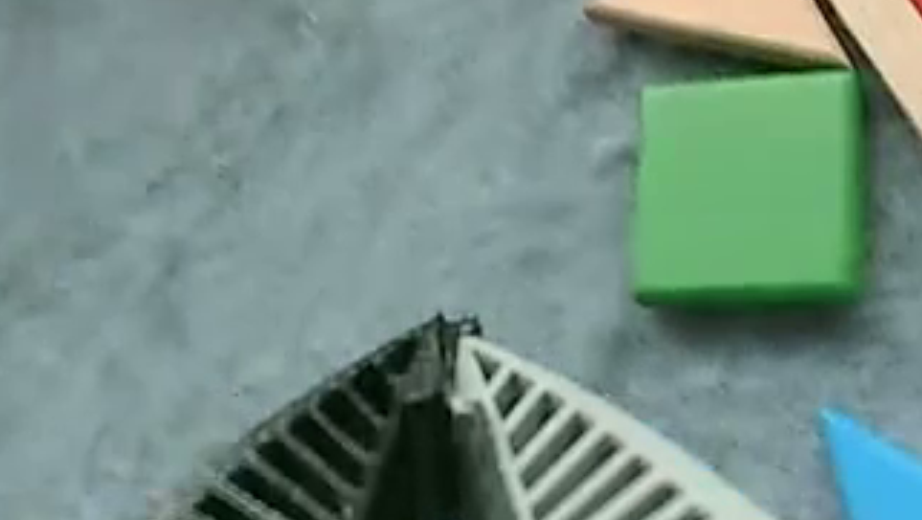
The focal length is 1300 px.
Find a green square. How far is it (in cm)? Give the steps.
Position in the image: (753, 165)
Edges: (636, 188), (863, 188)
Span in pixels = 863 - 636 = 227 px
Actual span ≈ 3.5 cm
Distance from the camera = focal length · actual span / span in pixels = 1300 · 3.5 / 227 = 20.0 cm
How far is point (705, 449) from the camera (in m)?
0.20
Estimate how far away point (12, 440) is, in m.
0.26
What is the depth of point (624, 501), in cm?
9.5
